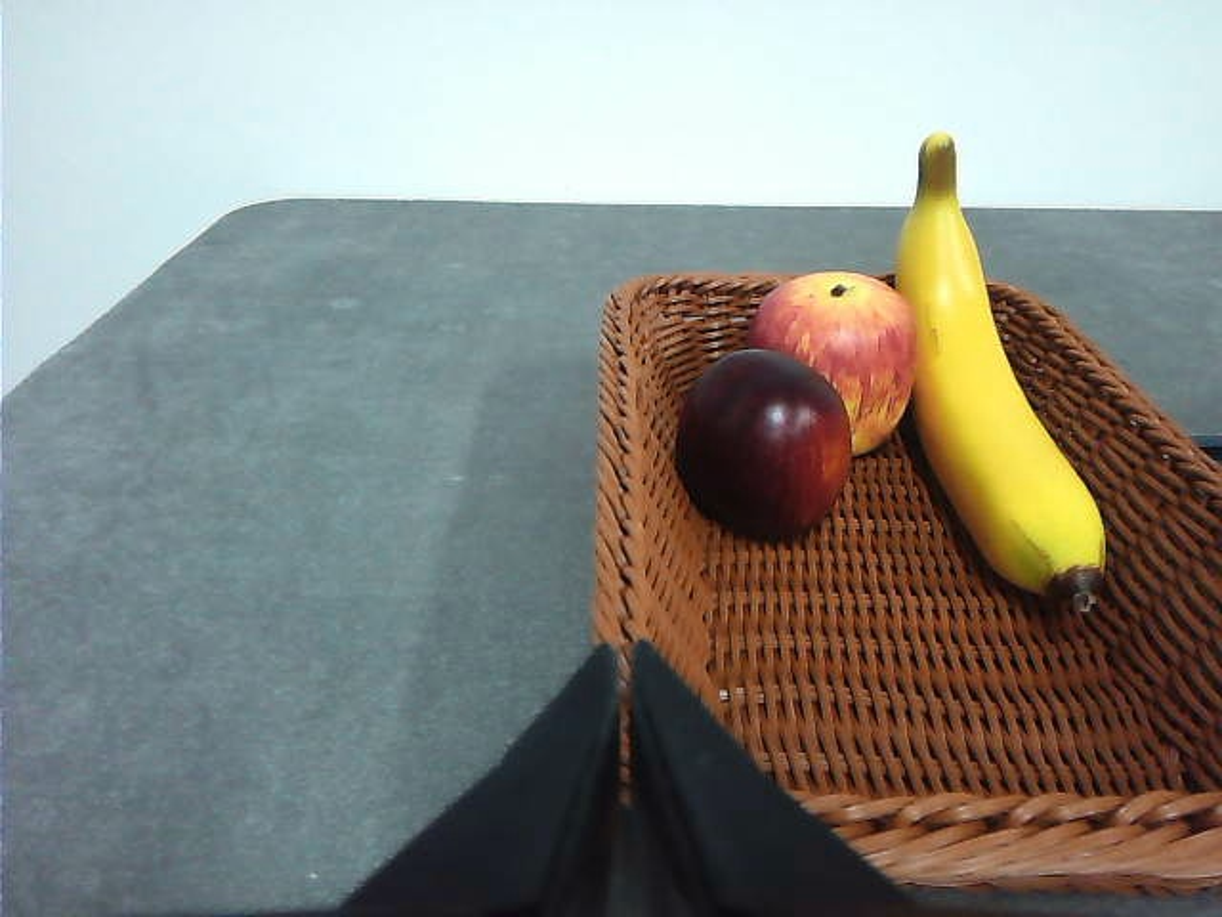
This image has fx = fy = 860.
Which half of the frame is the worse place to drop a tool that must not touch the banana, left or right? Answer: right
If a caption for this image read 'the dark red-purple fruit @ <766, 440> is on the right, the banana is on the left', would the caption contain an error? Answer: yes
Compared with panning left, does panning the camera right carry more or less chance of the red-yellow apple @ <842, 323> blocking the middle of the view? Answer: more
